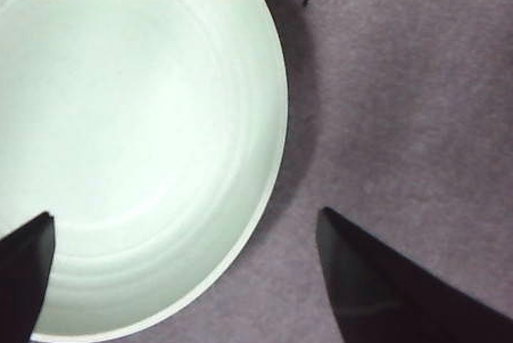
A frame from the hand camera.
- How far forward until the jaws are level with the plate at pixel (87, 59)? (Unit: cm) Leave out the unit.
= 14
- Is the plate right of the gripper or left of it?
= left
